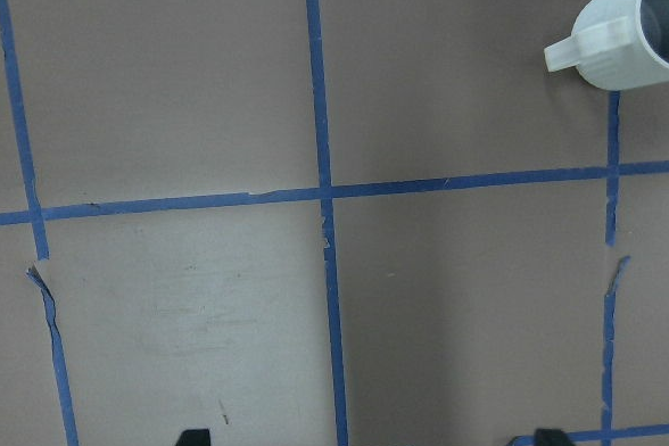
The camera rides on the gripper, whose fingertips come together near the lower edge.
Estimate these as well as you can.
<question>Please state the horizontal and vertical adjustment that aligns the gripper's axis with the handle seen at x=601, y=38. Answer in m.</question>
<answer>right: 0.165 meters and up: 0.177 meters</answer>
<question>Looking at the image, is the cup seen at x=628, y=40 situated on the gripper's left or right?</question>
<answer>right</answer>
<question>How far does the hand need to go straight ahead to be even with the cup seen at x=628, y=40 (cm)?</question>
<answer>around 20.1 centimeters</answer>
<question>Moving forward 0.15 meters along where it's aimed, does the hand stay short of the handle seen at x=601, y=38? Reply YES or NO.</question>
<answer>YES</answer>
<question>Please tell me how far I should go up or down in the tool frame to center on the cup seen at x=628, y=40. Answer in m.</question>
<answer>up: 0.174 meters</answer>
